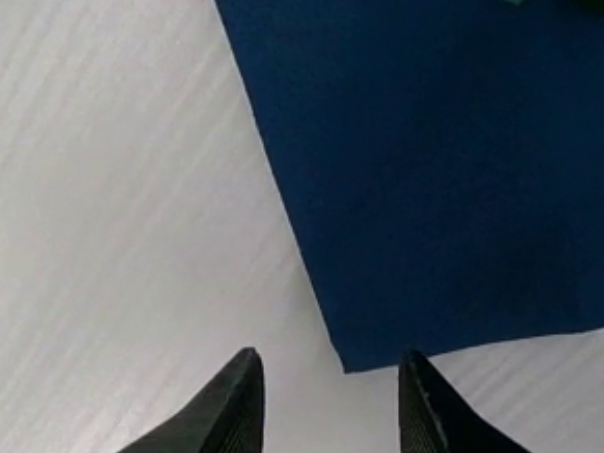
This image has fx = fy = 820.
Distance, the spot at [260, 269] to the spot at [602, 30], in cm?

8.0 centimetres

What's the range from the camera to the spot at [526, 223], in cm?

15.3 centimetres

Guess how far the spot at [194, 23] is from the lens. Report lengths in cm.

15.7 centimetres

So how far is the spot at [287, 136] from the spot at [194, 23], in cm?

2.7 centimetres

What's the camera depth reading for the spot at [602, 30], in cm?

13.9 centimetres

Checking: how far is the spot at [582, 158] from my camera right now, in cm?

14.7 centimetres

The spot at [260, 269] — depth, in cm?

17.0 centimetres

